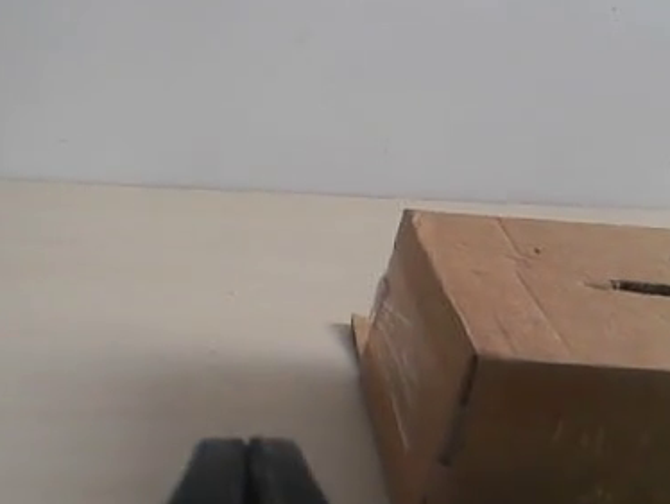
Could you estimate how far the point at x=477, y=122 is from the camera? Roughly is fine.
71 cm
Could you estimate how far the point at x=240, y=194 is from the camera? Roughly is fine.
69 cm
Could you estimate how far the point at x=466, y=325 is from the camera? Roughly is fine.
35 cm
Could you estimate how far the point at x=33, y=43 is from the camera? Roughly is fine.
61 cm
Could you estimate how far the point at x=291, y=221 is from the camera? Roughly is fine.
66 cm
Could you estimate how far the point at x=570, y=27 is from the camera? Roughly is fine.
68 cm
